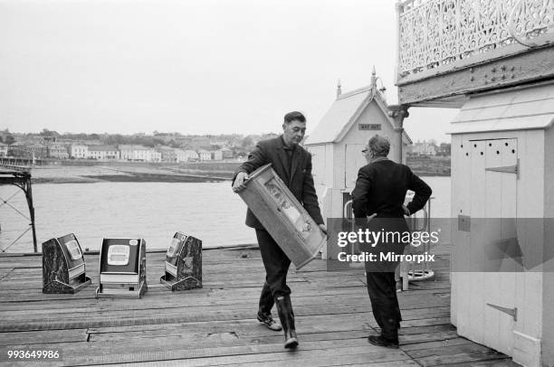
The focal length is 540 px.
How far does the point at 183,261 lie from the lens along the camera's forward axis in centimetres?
653

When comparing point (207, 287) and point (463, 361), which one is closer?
point (463, 361)

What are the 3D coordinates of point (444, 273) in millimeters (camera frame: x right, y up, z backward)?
(2433, -1305, -7793)

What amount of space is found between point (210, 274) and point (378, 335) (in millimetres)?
3355

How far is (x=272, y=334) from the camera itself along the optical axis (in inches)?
195

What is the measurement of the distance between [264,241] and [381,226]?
3.31ft

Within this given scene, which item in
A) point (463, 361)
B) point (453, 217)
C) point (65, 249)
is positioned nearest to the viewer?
point (463, 361)

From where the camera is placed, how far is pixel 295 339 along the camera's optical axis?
14.6 ft

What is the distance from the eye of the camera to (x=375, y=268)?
4.60 metres

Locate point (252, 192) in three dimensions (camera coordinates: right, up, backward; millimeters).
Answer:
(-199, -69, -4297)

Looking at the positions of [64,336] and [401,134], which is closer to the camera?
[64,336]

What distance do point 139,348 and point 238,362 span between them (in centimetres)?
88

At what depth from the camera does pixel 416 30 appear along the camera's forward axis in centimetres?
626

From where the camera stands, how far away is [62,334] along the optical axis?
4852 mm

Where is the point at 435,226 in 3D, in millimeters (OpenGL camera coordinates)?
(3429, -928, -11609)

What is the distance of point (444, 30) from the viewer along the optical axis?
5750 mm

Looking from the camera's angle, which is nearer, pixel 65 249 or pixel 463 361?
pixel 463 361

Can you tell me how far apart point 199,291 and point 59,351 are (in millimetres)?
2324

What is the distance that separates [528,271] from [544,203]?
57 cm

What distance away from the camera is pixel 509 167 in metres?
4.34

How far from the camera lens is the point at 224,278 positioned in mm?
7309

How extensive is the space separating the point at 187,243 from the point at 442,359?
3350 millimetres

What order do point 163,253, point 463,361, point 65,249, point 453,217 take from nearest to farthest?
point 463,361 < point 453,217 < point 65,249 < point 163,253
